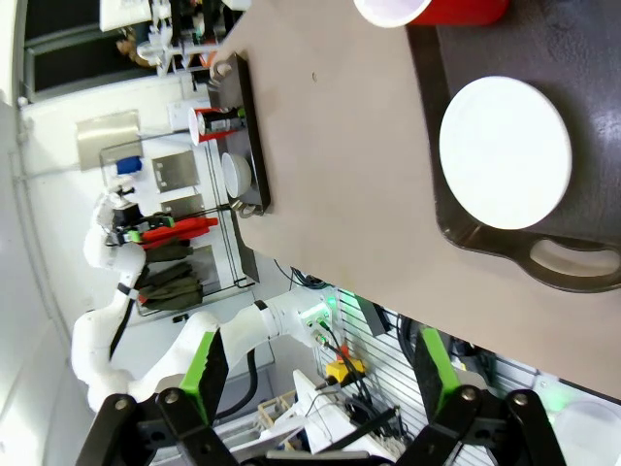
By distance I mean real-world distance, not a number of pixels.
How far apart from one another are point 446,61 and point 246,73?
533mm

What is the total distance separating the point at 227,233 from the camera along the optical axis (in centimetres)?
477.3

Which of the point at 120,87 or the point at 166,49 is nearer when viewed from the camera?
the point at 166,49

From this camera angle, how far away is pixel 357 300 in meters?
0.822

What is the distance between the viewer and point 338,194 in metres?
0.539

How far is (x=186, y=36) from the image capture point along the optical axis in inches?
106.04

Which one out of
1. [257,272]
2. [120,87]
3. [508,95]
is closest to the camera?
[508,95]

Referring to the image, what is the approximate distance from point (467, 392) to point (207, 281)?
16.358 feet

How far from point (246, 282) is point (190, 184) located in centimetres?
164.1

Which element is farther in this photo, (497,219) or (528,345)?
(528,345)

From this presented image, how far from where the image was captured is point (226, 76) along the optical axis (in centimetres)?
81.7

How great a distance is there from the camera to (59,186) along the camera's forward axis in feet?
11.452

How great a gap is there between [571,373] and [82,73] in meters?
4.883

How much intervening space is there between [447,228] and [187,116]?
4397 mm

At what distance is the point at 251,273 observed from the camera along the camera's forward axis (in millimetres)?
4955

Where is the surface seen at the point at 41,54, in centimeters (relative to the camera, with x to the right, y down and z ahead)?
(-341.4, -231.5, 297.0)

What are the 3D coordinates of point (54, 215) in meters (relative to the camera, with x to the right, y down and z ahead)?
(-3.221, -0.317, 3.521)

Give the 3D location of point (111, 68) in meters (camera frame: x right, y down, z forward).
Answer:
(-2.523, -2.128, 3.480)

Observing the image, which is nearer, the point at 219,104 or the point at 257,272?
the point at 219,104

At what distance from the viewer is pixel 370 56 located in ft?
1.277

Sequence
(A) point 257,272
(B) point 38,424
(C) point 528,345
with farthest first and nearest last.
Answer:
1. (A) point 257,272
2. (B) point 38,424
3. (C) point 528,345

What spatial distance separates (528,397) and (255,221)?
879 millimetres

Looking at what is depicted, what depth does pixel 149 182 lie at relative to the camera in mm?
4038
